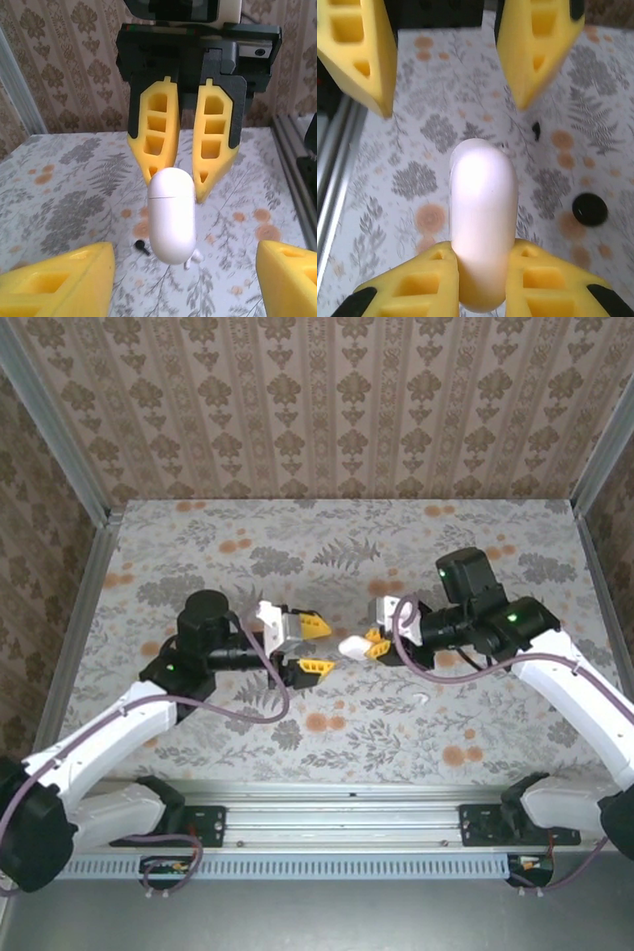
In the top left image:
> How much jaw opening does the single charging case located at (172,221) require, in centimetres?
~2.1 cm
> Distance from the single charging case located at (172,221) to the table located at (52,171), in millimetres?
~586 mm
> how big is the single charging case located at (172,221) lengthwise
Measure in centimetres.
~4.3 cm
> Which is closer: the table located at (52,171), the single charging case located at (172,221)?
the single charging case
